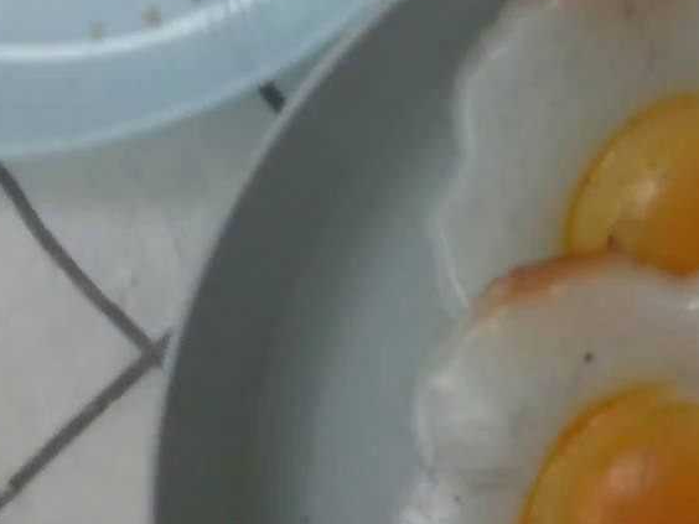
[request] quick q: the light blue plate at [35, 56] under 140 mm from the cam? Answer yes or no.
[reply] no
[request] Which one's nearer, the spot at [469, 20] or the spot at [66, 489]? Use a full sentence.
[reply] From the camera's viewpoint, the closer of the spot at [469, 20] and the spot at [66, 489] is the spot at [469, 20].
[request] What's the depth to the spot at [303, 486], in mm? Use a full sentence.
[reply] Seen from the camera, the spot at [303, 486] lies at a depth of 172 mm.
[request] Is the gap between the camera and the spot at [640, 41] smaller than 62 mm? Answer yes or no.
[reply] no
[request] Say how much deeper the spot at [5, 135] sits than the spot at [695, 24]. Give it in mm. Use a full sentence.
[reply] The range offset of the spot at [5, 135] beyond the spot at [695, 24] is 29 mm.
